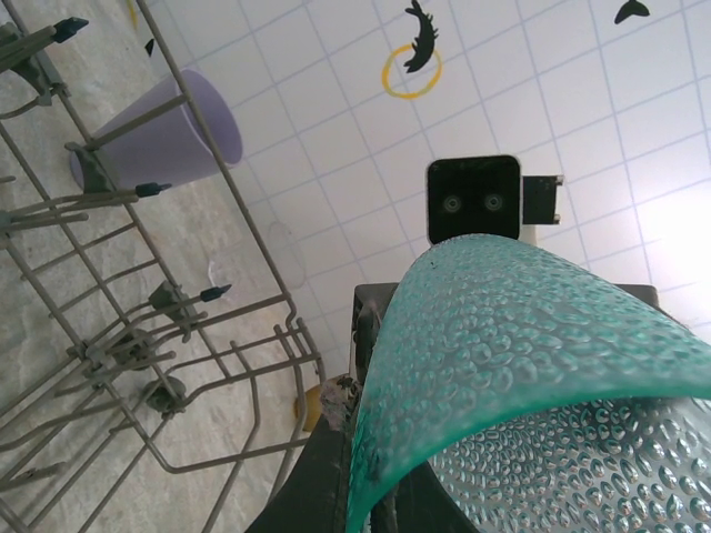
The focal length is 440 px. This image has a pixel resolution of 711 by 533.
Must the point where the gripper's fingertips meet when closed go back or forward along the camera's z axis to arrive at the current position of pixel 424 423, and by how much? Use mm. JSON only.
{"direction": "back", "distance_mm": 29}

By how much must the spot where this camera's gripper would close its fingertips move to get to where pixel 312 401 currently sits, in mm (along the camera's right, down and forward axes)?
(-57, 144, 484)

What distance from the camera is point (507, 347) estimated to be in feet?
0.239

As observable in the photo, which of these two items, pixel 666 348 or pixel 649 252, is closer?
pixel 666 348

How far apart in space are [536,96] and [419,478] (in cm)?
61.4

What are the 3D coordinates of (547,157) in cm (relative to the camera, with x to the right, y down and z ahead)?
(26.5, -15.3, 59.6)

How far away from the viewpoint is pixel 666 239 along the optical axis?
615 mm

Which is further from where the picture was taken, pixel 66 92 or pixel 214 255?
pixel 214 255

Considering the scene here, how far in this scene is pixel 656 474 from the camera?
110 millimetres

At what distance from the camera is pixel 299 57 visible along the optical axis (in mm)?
588

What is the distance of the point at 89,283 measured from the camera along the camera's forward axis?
0.349 metres

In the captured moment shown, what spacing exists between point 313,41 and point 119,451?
0.523 m

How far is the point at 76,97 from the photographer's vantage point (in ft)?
1.321

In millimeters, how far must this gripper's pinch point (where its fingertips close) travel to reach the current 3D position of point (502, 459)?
62

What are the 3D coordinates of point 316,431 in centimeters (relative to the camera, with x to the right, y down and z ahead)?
(-0.7, 2.8, 7.6)

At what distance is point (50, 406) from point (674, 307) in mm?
781

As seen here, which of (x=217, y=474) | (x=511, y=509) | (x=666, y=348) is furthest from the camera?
(x=217, y=474)

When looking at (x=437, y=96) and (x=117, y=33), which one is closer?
(x=117, y=33)

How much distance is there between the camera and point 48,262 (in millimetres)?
321

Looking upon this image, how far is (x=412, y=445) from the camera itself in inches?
2.54

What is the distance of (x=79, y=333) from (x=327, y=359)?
0.475 metres

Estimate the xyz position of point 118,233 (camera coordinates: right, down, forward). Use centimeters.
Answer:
(-21.4, -3.2, 39.3)

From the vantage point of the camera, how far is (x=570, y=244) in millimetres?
637

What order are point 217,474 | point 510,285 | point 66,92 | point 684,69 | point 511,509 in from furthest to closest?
point 684,69 → point 217,474 → point 66,92 → point 511,509 → point 510,285

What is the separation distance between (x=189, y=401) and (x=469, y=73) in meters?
0.511

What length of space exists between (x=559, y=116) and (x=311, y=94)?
1.100 ft

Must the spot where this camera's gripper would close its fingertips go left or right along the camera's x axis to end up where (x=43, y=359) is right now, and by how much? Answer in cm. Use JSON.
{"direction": "left", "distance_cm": 21.4}
